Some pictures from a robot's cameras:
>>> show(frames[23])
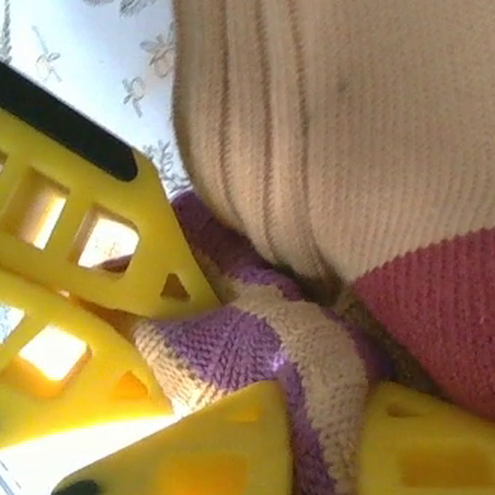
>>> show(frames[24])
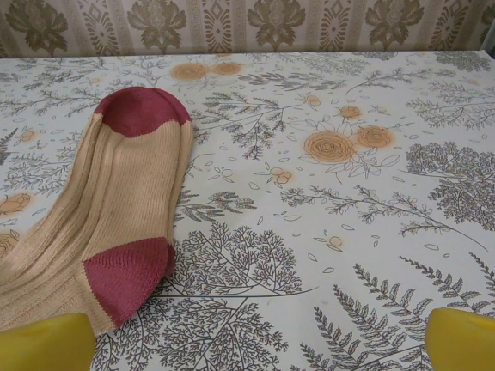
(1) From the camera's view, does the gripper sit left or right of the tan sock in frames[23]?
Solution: Left
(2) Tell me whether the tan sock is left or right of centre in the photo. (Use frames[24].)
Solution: Left
